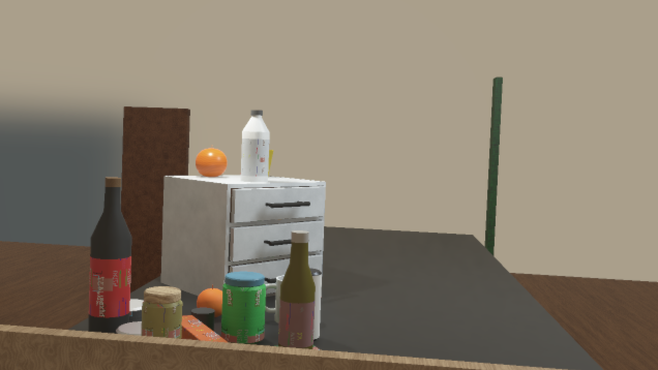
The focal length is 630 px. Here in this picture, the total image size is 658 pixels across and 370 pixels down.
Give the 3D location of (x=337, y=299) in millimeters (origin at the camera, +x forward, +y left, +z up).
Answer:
(1569, -21, -282)

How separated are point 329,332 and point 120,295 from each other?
0.42m

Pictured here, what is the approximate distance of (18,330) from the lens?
0.66 m

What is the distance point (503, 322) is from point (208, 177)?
814mm

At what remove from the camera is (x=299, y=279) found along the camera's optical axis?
1.06 m

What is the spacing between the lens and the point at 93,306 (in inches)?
46.63

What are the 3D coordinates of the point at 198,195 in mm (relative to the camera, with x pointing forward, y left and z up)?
(1528, 319, -27)

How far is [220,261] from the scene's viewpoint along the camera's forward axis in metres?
1.47

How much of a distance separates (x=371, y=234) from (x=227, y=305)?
158.5 cm

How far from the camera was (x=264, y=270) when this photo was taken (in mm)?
1529

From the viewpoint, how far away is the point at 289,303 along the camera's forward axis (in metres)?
1.06

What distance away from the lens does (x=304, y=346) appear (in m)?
1.07

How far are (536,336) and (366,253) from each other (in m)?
0.95

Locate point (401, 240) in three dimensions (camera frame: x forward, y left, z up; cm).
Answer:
(258.5, -29.5, -22.5)

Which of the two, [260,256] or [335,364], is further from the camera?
[260,256]

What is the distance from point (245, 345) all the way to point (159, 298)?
0.35m

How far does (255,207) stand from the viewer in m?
1.49

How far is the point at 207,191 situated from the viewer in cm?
150.0

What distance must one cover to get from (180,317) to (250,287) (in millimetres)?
213
